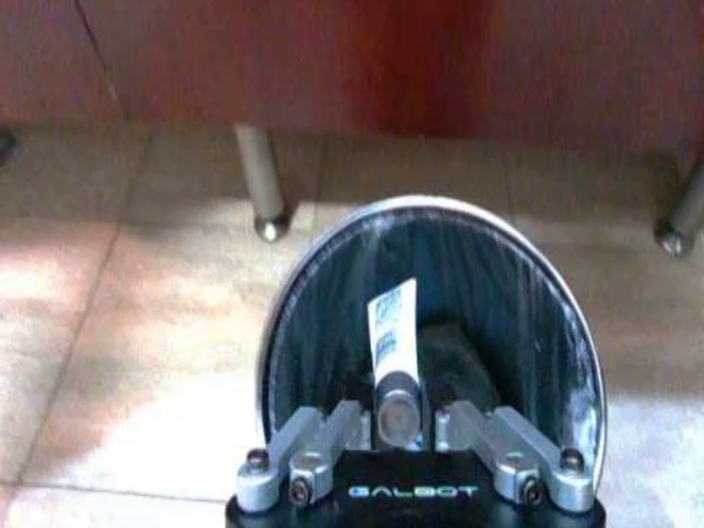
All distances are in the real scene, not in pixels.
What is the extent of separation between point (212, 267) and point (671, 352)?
2.178 ft

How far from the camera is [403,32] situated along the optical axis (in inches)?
17.62

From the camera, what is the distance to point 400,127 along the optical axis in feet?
1.713

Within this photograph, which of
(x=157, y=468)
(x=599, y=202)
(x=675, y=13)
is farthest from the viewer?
(x=599, y=202)

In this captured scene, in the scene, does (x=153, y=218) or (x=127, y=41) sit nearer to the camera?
(x=127, y=41)

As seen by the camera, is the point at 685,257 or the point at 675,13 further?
the point at 685,257

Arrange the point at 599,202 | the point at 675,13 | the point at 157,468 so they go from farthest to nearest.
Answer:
the point at 599,202
the point at 157,468
the point at 675,13

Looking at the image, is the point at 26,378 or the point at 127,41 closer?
the point at 127,41

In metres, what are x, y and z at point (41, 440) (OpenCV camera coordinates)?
(-0.392, 0.167, 0.617)

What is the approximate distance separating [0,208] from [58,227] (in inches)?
4.42

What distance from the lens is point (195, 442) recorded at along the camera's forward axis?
60.6 cm

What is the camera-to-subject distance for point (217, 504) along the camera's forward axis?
57.2cm

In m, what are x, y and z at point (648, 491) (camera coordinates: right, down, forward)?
(0.355, 0.204, 0.550)

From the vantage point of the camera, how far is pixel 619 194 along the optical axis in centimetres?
76.1

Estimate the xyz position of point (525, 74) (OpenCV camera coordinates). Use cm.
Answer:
(17.6, -14.4, 46.5)

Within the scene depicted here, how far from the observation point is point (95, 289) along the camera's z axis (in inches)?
28.33

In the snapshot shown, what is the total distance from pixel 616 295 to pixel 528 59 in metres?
0.358

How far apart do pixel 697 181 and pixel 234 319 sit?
67.1cm

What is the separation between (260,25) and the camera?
1.500 feet

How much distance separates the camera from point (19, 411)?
63.6 centimetres

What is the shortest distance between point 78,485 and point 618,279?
0.756m

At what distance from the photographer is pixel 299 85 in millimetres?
497

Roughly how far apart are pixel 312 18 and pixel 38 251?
57.1 centimetres
